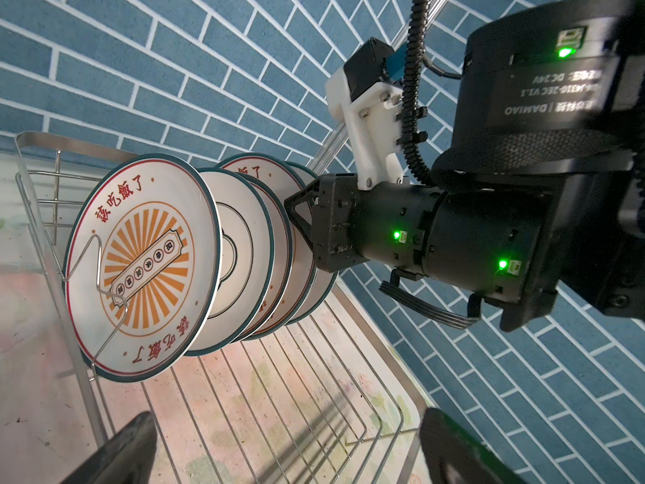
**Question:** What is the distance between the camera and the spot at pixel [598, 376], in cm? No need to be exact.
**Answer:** Roughly 53 cm from the viewpoint.

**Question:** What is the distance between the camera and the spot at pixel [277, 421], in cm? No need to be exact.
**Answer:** Roughly 31 cm from the viewpoint.

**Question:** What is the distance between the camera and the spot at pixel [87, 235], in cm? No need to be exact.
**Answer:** Roughly 24 cm from the viewpoint.

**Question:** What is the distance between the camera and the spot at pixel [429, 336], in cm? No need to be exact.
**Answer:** Roughly 66 cm from the viewpoint.

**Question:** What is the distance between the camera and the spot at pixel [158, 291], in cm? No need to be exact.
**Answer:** Roughly 21 cm from the viewpoint.

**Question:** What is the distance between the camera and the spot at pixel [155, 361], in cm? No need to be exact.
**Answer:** Roughly 19 cm from the viewpoint.

